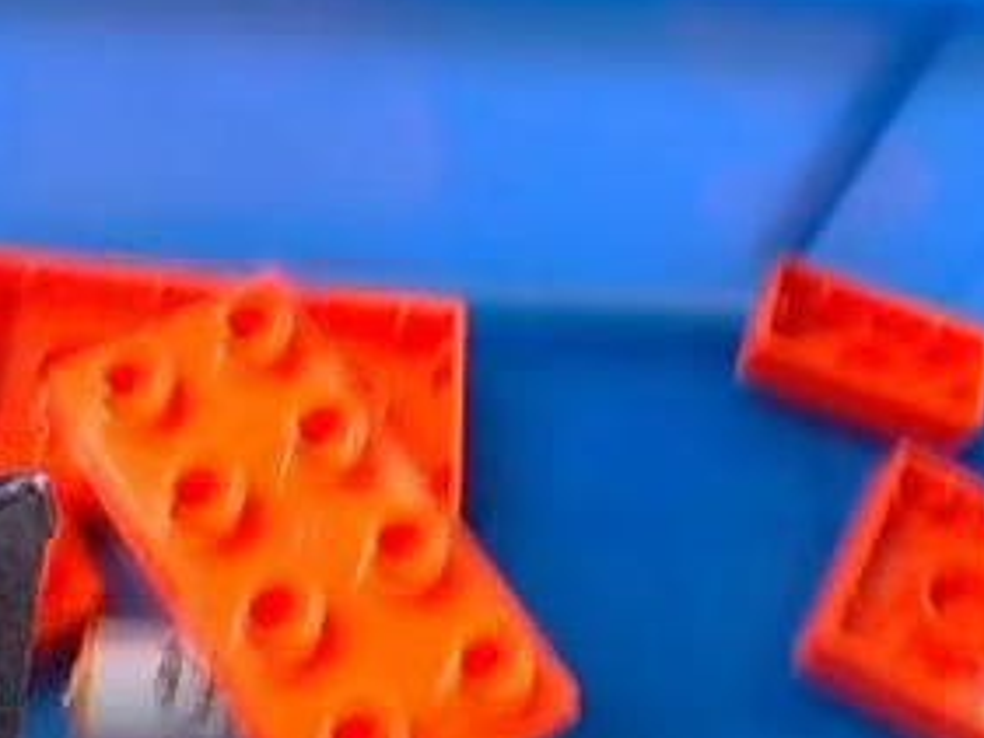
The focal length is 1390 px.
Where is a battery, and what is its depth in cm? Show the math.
Pixel: (148, 694)
Endpoints: (68, 696), (215, 696)
Size in pixels = 215 - 68 = 147 px
True size ≈ 1.6 cm
Depth = focal length · true size / size in pixels = 1390 · 1.6 / 147 = 15.1 cm
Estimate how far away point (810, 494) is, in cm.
18.6
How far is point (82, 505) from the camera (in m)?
0.16
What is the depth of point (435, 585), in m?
0.15
